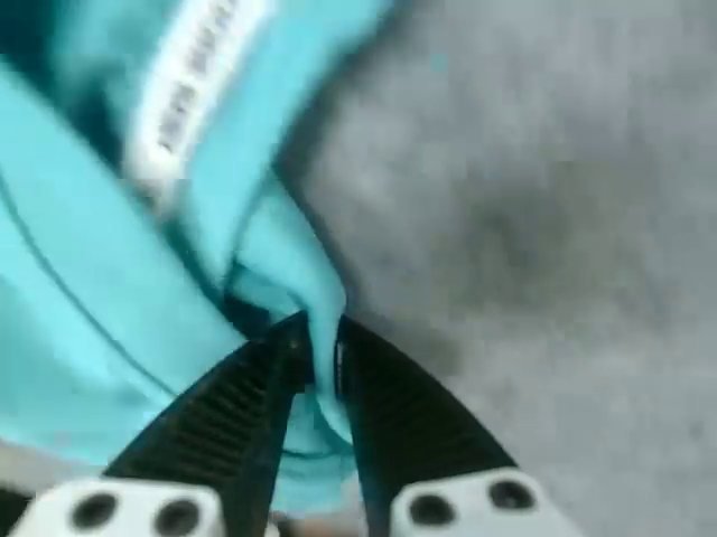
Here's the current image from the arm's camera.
The surface at x=288, y=320 is how far from the camera? Report lengths in centimetres.
12.5
What's the distance to the teal shirt at pixel x=122, y=303 from the camera position? Report lengths in centimetres.
12.3
Are the camera and the surface at x=319, y=298 less than 26 centimeters apart? Write 1 for yes and 0 for no.
1
Find the depth of the surface at x=672, y=195. Report lengths in centimetres.
10.0
